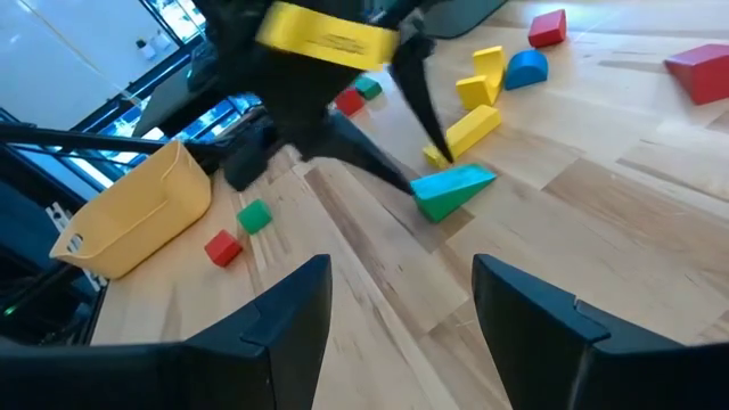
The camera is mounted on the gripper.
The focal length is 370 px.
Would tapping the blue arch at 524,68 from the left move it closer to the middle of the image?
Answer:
no
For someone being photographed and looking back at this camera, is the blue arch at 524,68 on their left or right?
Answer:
left
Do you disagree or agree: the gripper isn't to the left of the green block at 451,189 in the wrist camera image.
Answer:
disagree
